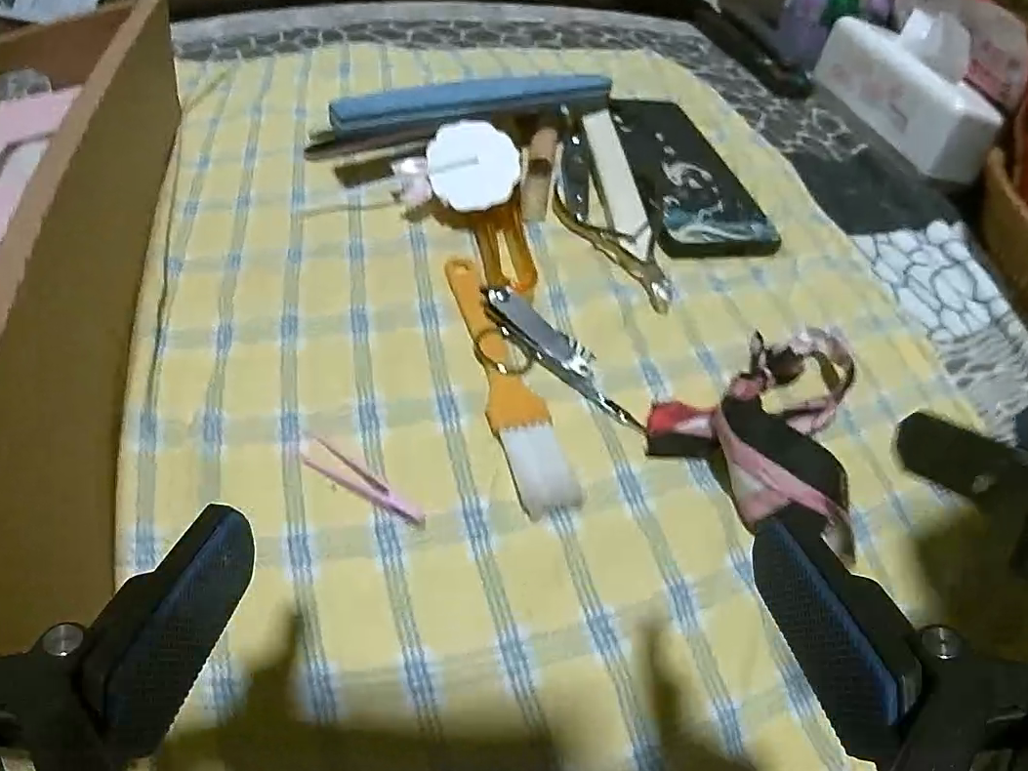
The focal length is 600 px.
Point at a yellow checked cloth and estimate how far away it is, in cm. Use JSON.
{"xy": [410, 707], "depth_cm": 14.6}
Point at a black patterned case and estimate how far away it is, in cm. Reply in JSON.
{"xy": [693, 180], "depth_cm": 32.8}
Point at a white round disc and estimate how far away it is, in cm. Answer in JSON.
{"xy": [475, 167], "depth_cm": 27.6}
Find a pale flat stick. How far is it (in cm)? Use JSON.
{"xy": [617, 175], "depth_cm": 31.2}
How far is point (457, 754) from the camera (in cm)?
13.8
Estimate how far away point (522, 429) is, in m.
0.21
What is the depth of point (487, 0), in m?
0.88
